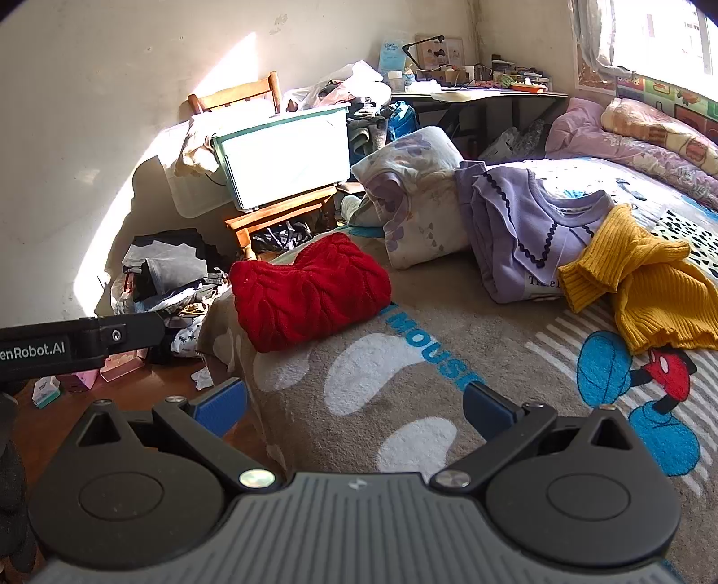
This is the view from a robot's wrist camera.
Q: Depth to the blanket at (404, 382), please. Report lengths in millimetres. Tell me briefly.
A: Along the camera's viewing axis, the blanket at (404, 382) is 379 millimetres out.
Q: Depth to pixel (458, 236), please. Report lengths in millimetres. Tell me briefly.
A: From the viewpoint of this photo, pixel (458, 236) is 510 millimetres away.
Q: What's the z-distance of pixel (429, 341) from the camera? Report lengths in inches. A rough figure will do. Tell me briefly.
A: Pixel (429, 341) has a depth from the camera of 17 inches.
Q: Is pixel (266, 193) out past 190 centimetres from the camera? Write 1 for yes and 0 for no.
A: 0
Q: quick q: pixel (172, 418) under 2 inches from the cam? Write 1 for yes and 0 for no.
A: 0
